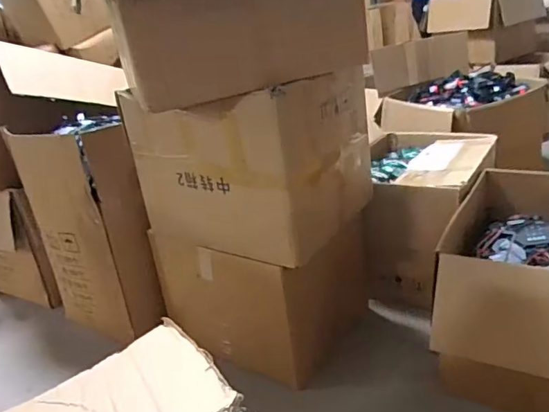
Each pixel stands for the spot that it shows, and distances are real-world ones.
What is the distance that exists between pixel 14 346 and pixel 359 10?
56.96 inches

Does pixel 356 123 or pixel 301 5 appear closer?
pixel 301 5

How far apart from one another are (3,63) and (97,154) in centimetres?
48.5

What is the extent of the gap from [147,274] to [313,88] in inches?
32.81

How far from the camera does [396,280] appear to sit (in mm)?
1624

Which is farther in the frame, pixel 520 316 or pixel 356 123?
pixel 356 123

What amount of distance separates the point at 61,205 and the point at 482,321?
123.1 centimetres

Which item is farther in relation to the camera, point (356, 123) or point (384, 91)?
point (384, 91)

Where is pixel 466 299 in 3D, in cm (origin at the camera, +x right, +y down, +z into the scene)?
(43.6, 21.3, 110.8)

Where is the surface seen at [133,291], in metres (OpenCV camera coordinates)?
(-0.451, 0.273, 1.566)

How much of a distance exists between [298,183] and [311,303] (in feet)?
1.170

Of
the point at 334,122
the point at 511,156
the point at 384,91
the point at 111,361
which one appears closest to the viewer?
the point at 111,361

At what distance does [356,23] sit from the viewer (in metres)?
1.141

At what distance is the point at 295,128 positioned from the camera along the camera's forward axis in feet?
3.561

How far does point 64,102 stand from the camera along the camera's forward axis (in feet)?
5.570

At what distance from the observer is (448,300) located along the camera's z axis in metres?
1.120

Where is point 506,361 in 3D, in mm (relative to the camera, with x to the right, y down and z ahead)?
(506, 340, 1063)

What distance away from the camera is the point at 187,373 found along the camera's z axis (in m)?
0.438

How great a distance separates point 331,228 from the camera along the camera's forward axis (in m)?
1.284

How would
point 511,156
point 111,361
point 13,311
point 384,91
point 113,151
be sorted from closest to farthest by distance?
point 111,361 → point 113,151 → point 13,311 → point 511,156 → point 384,91

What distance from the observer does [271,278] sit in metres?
1.234

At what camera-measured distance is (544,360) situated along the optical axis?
1025 millimetres

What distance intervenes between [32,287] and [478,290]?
162.1cm
